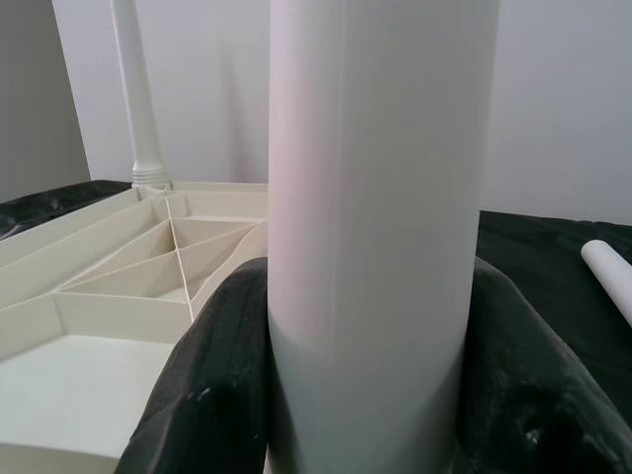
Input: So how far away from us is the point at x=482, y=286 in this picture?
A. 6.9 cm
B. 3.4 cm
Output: A
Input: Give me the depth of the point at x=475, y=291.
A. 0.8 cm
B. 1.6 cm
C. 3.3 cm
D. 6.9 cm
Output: D
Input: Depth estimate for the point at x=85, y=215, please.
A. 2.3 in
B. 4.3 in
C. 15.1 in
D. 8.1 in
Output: C
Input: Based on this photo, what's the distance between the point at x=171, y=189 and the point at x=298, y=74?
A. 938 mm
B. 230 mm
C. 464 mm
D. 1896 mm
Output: C
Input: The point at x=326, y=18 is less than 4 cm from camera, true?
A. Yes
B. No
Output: B
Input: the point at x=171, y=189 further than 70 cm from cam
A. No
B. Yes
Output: A
